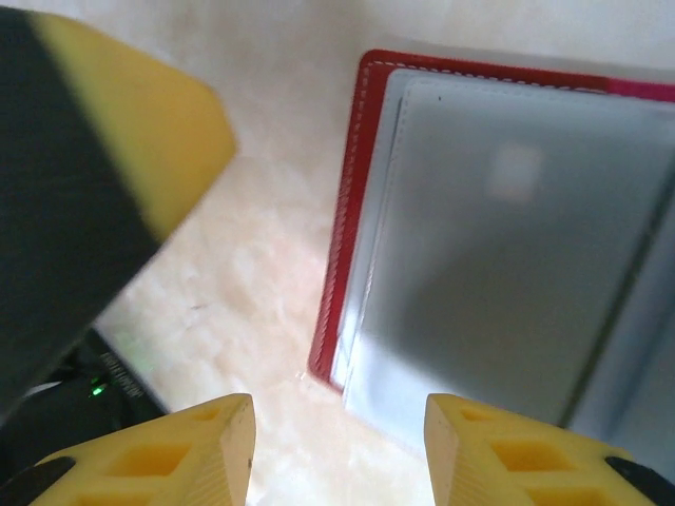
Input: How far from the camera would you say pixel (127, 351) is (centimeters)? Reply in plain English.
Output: From where the picture was taken, pixel (127, 351) is about 25.7 cm away.
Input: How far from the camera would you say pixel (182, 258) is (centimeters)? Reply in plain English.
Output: From where the picture was taken, pixel (182, 258) is about 19.6 cm away.
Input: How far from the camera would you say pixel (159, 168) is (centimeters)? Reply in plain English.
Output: From where the picture was taken, pixel (159, 168) is about 6.7 cm away.
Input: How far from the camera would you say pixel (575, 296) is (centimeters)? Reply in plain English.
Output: From where the picture was taken, pixel (575, 296) is about 8.6 cm away.
